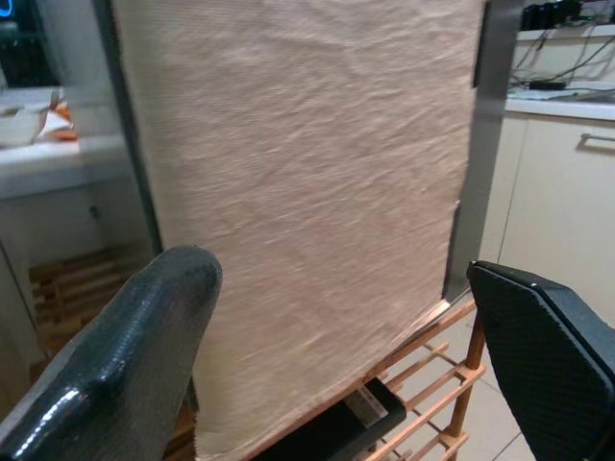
> Depth to the surface at 187,118, please.
22.7 cm.
> Can you tell if the surface at 253,281 is more than 60 cm away from the camera?
Nope.
> Please report the distance between the lens and the surface at 181,89.
22.0 cm.
> how far away is the surface at 505,336 from the camera in this shot
8.4 cm.
